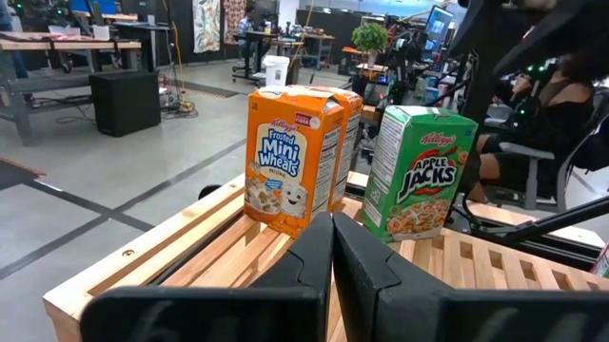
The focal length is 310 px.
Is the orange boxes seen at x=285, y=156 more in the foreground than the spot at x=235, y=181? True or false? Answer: true
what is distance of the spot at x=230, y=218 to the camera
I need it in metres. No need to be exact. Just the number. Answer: 0.30
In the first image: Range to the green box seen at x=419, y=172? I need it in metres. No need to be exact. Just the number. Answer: 0.25
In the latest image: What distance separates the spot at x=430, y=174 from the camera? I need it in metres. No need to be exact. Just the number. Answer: 0.26
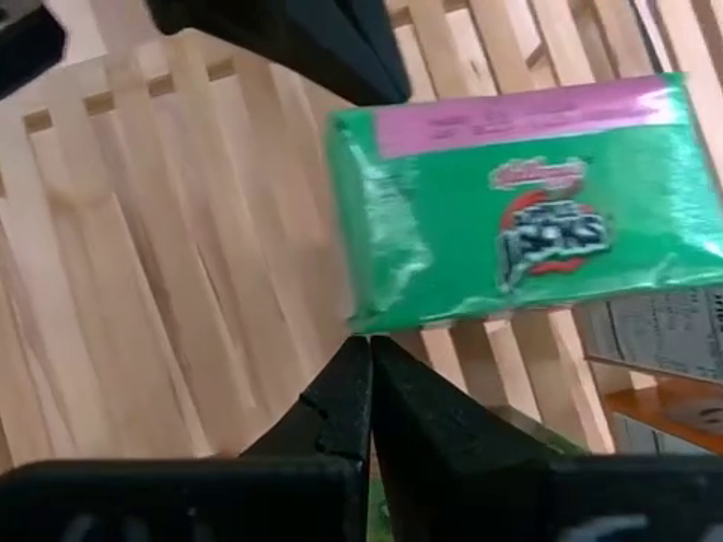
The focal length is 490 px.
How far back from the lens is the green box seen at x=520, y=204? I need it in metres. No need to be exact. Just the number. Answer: 0.10
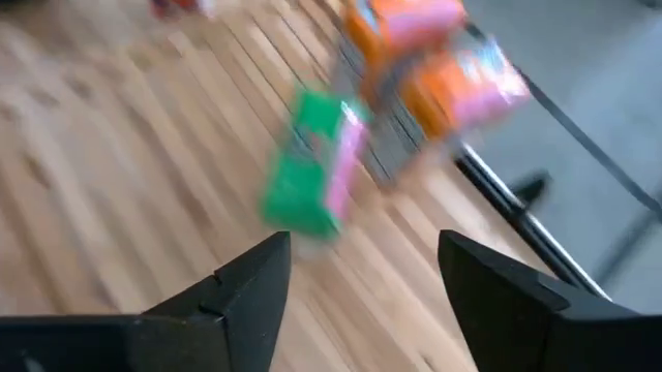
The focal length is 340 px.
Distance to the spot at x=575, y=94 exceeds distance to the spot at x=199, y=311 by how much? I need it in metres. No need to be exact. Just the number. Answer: 1.68
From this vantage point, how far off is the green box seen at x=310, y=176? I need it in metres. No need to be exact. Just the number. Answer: 0.16
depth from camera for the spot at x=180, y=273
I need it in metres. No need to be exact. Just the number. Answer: 0.40
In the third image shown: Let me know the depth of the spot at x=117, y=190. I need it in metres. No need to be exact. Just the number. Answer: 0.42
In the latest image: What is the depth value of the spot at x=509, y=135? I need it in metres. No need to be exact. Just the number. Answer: 1.57
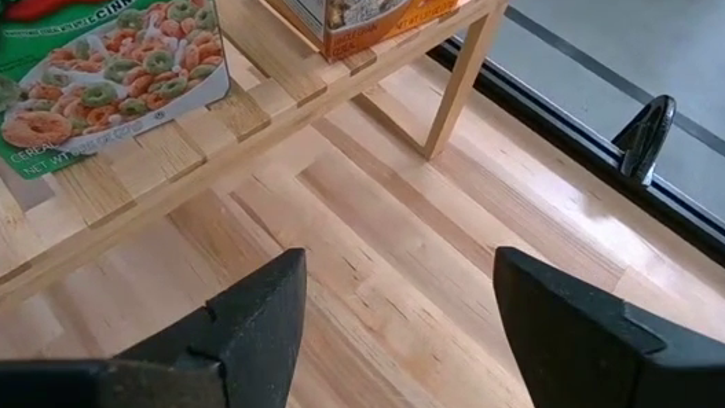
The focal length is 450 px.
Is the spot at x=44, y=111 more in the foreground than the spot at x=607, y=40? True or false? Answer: true
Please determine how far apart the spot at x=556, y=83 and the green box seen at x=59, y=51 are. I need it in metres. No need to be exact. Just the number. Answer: 1.71
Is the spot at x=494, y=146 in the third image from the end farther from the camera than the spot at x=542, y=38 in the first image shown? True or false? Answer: false
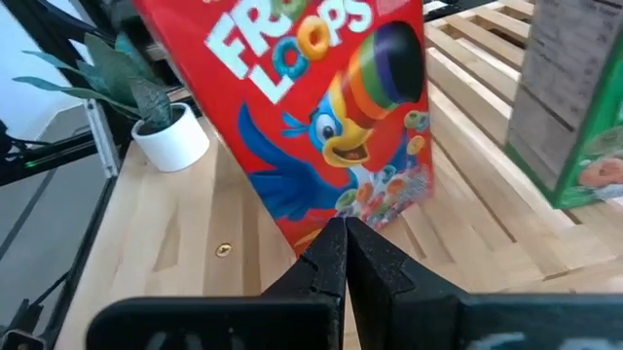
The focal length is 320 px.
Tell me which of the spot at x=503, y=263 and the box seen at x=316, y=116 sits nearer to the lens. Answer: box seen at x=316, y=116
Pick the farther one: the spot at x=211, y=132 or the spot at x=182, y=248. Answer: spot at x=211, y=132
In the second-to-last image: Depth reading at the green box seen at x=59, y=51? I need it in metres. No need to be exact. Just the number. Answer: 0.11
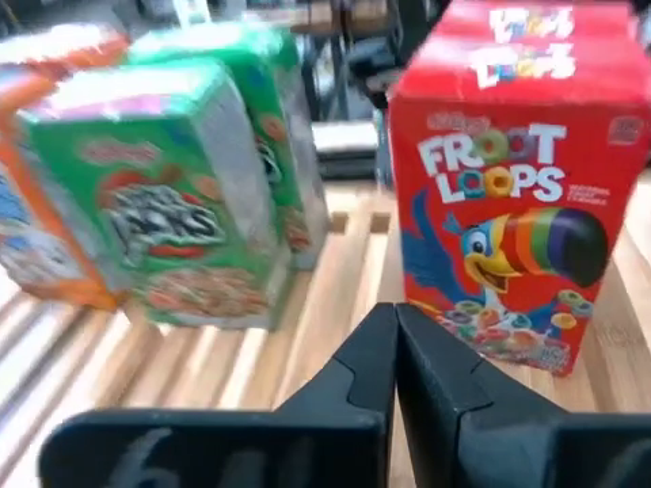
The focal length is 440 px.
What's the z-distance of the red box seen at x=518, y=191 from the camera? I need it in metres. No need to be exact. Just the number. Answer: 0.13
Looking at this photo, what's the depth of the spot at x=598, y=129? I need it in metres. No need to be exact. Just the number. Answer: 0.11
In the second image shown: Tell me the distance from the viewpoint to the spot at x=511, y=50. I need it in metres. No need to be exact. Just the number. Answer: 0.22
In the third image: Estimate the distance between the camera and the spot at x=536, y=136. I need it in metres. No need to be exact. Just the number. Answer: 1.60
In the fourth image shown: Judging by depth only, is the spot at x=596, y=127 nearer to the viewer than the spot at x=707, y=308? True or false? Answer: false
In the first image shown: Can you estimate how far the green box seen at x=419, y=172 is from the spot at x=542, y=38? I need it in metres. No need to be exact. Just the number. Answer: 0.16
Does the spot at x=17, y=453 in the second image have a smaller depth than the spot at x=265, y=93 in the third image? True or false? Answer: true
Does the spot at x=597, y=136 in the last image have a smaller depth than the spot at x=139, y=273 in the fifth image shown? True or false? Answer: true
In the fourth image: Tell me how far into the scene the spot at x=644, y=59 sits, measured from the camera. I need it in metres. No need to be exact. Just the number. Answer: 1.70
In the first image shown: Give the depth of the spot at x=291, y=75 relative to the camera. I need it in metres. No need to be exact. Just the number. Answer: 5.31
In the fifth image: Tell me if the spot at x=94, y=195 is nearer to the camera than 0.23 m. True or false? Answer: false
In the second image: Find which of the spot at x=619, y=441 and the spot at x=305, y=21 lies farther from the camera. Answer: spot at x=619, y=441
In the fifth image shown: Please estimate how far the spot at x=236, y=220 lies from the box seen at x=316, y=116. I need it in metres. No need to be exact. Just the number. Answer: 0.10
